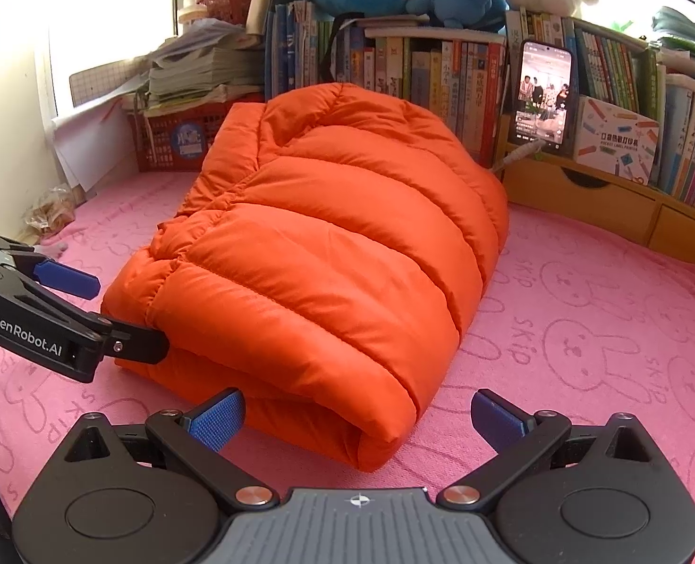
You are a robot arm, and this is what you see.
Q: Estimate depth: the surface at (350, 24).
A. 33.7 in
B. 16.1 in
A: B. 16.1 in
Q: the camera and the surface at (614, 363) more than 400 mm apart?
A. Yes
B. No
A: B. No
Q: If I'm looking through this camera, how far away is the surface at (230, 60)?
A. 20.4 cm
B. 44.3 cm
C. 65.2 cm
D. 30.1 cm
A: B. 44.3 cm
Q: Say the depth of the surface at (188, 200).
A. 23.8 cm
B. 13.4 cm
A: A. 23.8 cm
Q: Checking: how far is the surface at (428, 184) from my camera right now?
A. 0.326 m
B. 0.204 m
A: B. 0.204 m
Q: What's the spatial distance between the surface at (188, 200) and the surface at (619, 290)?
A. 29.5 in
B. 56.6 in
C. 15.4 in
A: C. 15.4 in
